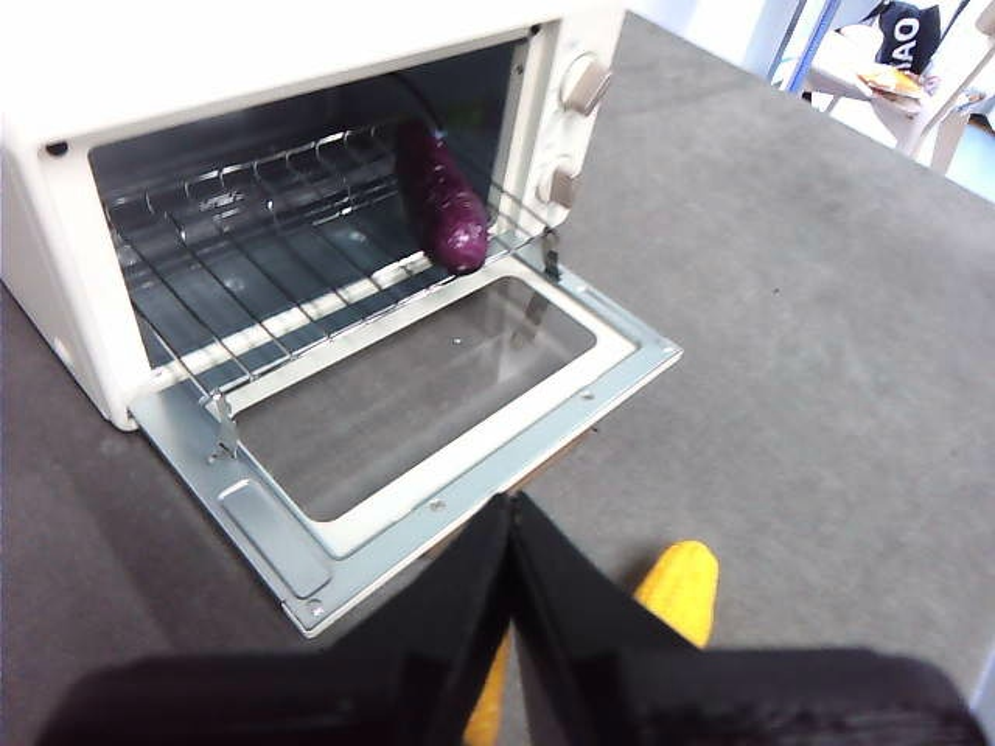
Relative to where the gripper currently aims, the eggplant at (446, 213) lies four centimetres to the left and two centimetres up.
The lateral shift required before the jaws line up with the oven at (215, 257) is twenty centimetres to the left.
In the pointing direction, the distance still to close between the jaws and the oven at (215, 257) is thirty-eight centimetres.
